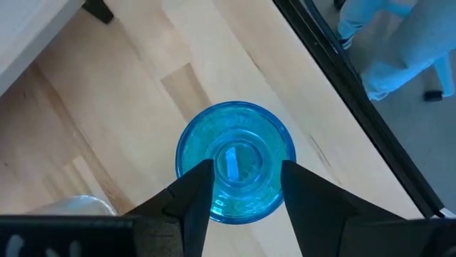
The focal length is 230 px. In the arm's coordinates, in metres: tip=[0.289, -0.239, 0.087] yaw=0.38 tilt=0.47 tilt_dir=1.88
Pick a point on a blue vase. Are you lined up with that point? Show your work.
Blue vase: pixel (236, 163)
Where the gripper would land: (247, 169)
Error right in the picture ≈ -0.006 m
Error up in the picture ≈ 0.004 m
Picture right, in the arm's axes = (cos(yaw), sin(yaw)) = (cos(0.38), sin(0.38)) = (0.929, 0.371)
Picture up, in the arm's axes = (-sin(yaw), cos(yaw)) = (-0.371, 0.929)
Move = error right * picture right + error up * picture up = -0.006 * (0.929, 0.371) + 0.004 * (-0.371, 0.929) = (-0.007, 0.001) m
Target = tip + move = (0.289, -0.239) + (-0.007, 0.001) = (0.282, -0.238) m
Distance to move = sqrt((-0.007)^2 + 0.001^2) = 0.007 m
Lined up (within 0.02 m)? 0.007 < 0.02, so yes
